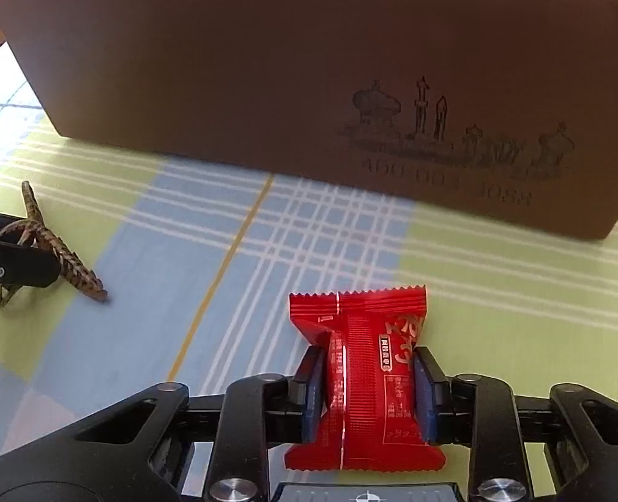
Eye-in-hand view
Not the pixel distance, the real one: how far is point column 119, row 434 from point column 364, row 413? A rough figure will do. 3 in
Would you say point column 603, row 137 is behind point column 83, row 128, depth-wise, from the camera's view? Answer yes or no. no
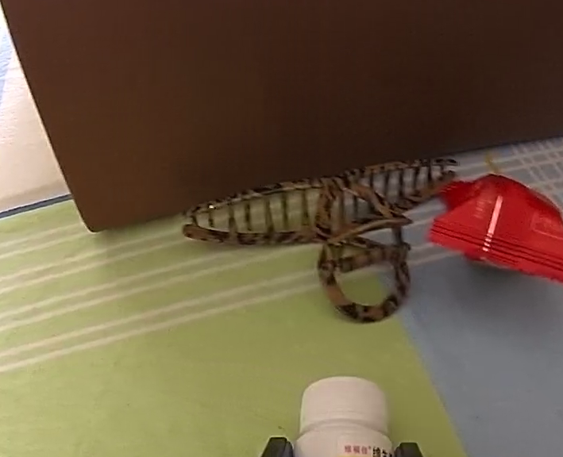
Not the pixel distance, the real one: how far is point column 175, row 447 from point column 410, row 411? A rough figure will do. 3 in
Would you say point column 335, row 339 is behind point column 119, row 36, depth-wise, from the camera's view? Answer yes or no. yes
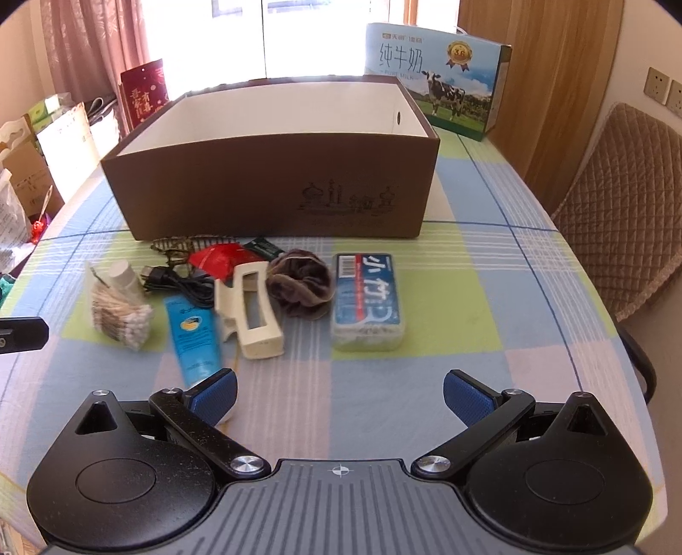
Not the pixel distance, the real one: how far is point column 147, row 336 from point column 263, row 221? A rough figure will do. 6 in
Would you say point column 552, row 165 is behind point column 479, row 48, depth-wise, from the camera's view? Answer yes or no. yes
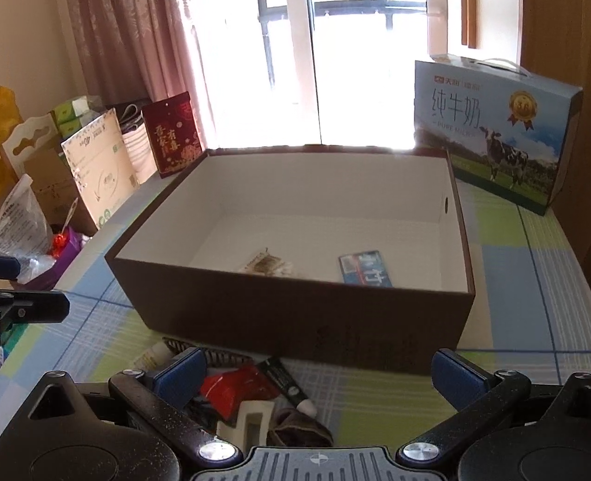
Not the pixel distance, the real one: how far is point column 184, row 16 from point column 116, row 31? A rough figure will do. 18 in
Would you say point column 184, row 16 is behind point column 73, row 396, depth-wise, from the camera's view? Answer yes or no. yes
